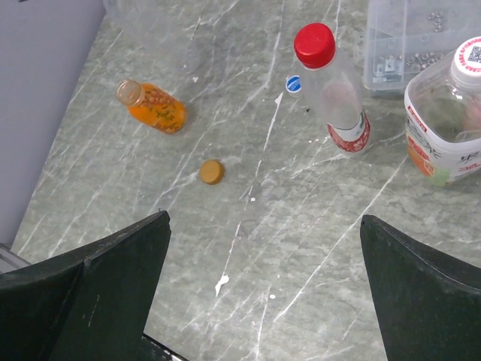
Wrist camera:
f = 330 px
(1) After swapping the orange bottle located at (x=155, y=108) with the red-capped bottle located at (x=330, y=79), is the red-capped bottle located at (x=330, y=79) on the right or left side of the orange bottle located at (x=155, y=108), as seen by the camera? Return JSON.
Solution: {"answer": "left"}
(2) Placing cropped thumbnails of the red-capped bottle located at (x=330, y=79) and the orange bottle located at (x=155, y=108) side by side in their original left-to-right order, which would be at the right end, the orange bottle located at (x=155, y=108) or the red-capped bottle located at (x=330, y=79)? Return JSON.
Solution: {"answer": "the red-capped bottle"}
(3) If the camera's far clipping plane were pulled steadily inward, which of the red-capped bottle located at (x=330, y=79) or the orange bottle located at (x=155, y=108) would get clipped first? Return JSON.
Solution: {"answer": "the orange bottle"}
